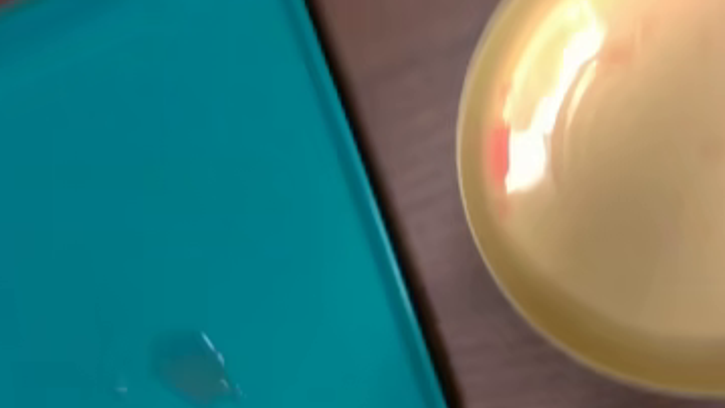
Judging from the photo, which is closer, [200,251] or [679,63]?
[679,63]

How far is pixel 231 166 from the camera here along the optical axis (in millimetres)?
314

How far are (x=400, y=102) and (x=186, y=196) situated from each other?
115mm

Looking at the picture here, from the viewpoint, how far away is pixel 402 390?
0.300 meters

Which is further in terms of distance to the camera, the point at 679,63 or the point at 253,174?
the point at 253,174

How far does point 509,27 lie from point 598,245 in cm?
9.5

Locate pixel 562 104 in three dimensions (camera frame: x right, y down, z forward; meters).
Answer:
(0.081, -0.040, 0.261)

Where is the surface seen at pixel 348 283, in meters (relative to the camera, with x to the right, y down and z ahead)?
(-0.006, 0.037, 0.303)

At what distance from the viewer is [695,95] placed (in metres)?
0.249

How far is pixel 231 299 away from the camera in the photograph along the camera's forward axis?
12.64 inches

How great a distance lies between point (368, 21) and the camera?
289 mm

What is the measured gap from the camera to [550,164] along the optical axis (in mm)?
266

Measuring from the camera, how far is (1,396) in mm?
368

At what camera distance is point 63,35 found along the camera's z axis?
0.333 metres

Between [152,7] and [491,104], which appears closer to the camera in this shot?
[491,104]

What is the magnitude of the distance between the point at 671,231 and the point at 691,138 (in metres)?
0.037

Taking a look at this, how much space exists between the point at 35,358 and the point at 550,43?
0.308 metres

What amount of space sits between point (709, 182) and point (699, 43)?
0.054m

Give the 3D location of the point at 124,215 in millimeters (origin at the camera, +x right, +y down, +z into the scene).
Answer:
(-118, 6, 334)

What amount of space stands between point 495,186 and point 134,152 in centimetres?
17.8

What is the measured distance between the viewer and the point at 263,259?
1.029ft
